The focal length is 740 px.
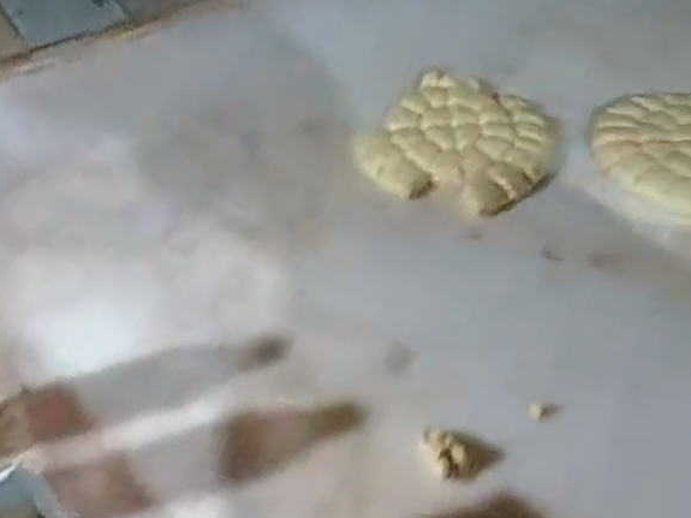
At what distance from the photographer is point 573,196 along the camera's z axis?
898mm

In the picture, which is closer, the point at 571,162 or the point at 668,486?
the point at 668,486

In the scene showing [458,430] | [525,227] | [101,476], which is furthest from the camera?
[525,227]

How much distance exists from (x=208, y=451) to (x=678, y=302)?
0.528 m

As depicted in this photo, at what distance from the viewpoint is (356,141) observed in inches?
37.01

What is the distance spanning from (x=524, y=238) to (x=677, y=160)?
9.07 inches

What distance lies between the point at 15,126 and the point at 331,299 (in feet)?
1.688

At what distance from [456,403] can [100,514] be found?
324 mm

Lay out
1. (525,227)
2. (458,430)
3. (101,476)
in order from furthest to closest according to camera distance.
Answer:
1. (525,227)
2. (458,430)
3. (101,476)

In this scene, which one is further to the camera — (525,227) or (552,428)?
(525,227)

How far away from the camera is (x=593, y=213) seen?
35.04 inches

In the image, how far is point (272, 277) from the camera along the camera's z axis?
2.946 feet

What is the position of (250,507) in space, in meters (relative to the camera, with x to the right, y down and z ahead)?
(-0.080, 0.211, 0.622)

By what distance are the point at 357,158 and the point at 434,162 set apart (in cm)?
9.6

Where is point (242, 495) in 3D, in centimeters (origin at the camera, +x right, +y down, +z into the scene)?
(-8.8, 20.4, 63.2)

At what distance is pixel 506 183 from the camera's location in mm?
898

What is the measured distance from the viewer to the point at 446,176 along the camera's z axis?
0.911m

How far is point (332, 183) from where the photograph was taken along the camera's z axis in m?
0.922

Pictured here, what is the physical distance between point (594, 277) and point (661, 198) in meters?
0.145

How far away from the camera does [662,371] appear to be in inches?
28.10

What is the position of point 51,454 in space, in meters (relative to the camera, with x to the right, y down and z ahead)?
(-0.256, 0.172, 0.656)

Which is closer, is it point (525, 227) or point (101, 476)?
point (101, 476)

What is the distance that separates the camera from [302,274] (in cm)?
91.1
